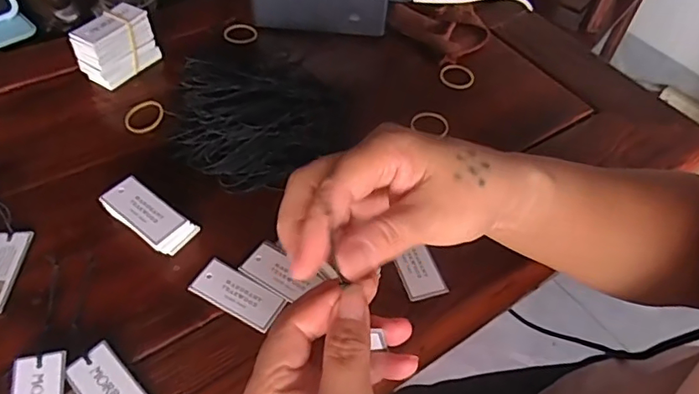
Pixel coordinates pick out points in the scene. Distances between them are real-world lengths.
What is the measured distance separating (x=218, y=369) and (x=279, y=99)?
0.674 feet

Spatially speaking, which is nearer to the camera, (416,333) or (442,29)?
(416,333)

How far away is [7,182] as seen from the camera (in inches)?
15.09

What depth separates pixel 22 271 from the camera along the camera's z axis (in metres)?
0.34

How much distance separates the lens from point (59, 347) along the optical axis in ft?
0.99

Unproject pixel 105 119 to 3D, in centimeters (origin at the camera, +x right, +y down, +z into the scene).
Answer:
(-19.9, -6.3, 43.2)

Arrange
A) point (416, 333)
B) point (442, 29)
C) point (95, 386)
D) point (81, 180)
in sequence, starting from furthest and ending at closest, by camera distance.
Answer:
point (442, 29)
point (81, 180)
point (416, 333)
point (95, 386)

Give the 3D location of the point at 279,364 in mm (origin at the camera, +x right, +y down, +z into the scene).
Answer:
(-29, 70, 223)

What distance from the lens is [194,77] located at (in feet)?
1.42

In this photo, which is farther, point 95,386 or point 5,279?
point 5,279

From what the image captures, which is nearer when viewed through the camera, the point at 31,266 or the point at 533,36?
the point at 31,266

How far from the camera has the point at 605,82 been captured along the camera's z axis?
0.50m

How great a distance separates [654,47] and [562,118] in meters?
1.42

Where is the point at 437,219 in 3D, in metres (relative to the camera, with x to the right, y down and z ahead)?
(0.041, 0.010, 0.247)

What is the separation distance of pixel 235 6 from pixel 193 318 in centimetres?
35.7

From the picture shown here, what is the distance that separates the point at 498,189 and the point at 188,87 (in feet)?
0.91

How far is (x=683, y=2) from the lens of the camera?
1542mm

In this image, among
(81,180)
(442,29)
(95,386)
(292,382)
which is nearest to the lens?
(292,382)

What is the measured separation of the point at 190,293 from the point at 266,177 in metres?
0.10

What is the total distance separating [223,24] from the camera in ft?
1.74

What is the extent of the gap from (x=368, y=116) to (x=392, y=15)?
15.2cm

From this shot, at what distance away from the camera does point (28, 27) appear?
0.50 m

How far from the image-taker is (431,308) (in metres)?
0.34
